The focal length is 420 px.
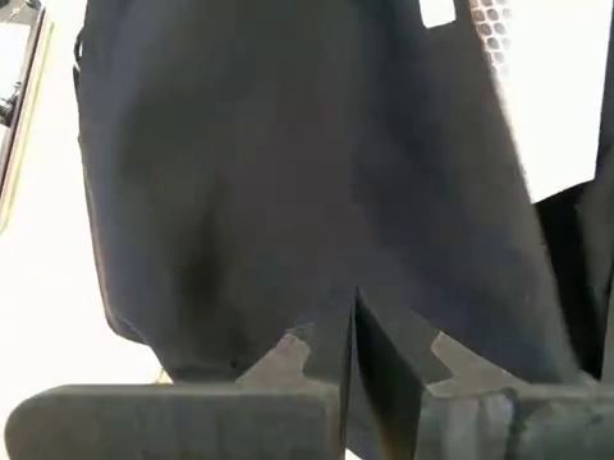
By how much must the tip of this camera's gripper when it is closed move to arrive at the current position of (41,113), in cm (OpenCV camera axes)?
(-17.0, -8.8, 13.7)

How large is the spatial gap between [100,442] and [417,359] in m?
0.046

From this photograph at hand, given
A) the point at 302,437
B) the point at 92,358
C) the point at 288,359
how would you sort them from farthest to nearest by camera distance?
the point at 92,358 → the point at 288,359 → the point at 302,437

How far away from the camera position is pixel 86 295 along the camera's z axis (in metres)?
0.222

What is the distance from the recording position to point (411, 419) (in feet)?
0.208

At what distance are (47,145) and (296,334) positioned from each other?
235 mm

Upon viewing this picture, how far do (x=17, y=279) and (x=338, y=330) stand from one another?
21.7cm

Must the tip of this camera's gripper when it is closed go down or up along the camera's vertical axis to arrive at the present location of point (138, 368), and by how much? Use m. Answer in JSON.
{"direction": "down", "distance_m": 0.053}

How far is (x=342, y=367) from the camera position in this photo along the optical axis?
0.063 m

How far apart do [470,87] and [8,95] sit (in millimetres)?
259

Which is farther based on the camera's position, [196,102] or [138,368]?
[138,368]

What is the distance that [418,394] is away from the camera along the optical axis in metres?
0.059

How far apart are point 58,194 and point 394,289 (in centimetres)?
19.6

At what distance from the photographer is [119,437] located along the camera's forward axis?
0.034 meters

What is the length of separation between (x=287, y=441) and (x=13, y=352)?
23.5 centimetres

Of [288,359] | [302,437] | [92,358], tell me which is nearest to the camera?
[302,437]

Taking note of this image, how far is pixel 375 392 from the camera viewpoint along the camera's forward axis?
0.273ft

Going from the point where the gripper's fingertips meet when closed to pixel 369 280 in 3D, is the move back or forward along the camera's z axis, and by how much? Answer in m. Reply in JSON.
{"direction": "forward", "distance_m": 0.044}

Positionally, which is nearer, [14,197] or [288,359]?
[288,359]

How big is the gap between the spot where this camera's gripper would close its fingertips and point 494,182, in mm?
69

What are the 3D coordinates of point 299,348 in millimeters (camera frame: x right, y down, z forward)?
(-1, 19, 68)

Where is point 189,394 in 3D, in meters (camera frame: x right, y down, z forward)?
(-0.010, 0.013, 0.034)

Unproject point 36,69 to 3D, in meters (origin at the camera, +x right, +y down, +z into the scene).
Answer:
(-0.165, -0.098, 0.253)

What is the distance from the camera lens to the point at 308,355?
0.213 ft

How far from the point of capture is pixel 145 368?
8.45 inches

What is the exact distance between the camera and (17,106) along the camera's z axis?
246mm

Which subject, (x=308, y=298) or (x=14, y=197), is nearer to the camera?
(x=308, y=298)
